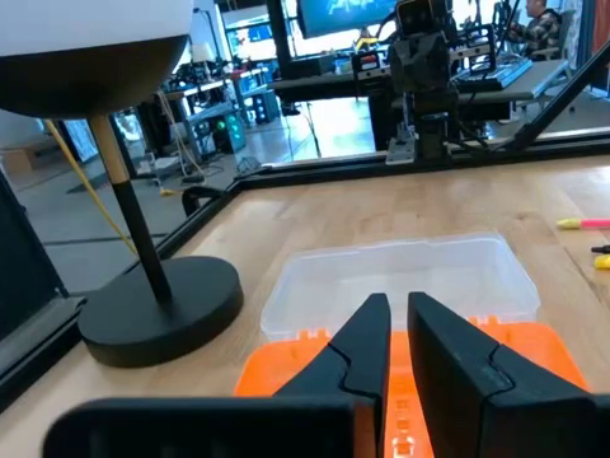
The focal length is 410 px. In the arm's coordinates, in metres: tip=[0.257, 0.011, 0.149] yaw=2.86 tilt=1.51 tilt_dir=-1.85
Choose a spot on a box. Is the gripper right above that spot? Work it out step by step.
Box: at (398, 280)
Going straight down, the gripper lands: below the picture
Gap right in the picture: about 0.010 m
Gap up in the picture: about 0.266 m
Picture right, in the arm's axes = (cos(yaw), sin(yaw)) = (cos(2.86), sin(2.86)) = (-0.961, 0.278)
Picture up, in the arm's axes = (-sin(yaw), cos(yaw)) = (-0.278, -0.961)
Move = gap right * picture right + gap up * picture up = 0.010 * (-0.961, 0.278) + 0.266 * (-0.278, -0.961) = (-0.084, -0.253) m
Goal = tip + move = (0.257, 0.011) + (-0.084, -0.253) = (0.173, -0.242) m
Distance to move = sqrt((-0.084)^2 + (-0.253)^2) = 0.267 m
Lined up (within 0.02 m)? 0.267 >= 0.02, so no
